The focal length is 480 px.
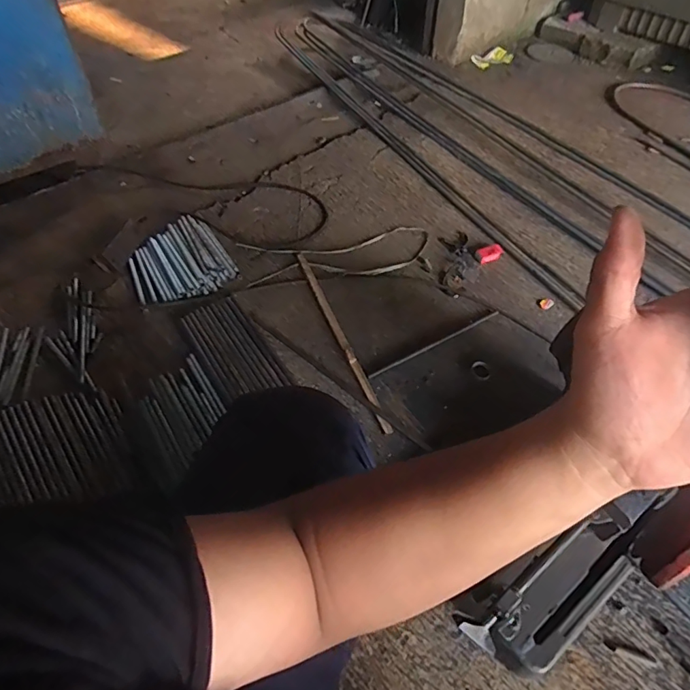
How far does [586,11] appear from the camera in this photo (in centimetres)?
190.0

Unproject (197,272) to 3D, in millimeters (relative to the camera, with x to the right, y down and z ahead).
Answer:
(-339, -167, 1098)

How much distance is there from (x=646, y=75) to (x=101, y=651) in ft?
7.489

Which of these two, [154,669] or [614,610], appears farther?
[614,610]

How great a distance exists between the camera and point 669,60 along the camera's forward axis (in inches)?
68.82

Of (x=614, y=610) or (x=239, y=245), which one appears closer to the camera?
(x=614, y=610)

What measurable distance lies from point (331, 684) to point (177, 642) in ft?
0.912

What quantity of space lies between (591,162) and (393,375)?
1.030 meters

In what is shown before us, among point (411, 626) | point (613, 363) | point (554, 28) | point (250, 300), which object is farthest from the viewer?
point (554, 28)

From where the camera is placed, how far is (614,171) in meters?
1.451

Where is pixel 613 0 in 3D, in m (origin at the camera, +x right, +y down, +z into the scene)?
(1.001, -1.286, 1.777)

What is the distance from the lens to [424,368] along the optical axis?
3.243 feet

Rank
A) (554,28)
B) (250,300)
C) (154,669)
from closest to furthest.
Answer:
(154,669)
(250,300)
(554,28)

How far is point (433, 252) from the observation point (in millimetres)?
1202

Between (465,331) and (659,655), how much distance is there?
62.9cm

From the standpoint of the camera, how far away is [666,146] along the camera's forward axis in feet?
4.988

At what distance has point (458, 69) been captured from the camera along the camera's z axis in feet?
5.834

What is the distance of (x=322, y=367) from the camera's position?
39.29 inches

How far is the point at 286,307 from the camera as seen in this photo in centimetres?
108.5

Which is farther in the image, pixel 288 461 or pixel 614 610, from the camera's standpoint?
pixel 614 610

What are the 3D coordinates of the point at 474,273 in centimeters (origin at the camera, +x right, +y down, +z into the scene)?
(31.7, -17.4, 116.3)

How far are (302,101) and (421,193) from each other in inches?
24.38

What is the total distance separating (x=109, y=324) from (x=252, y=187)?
569 millimetres
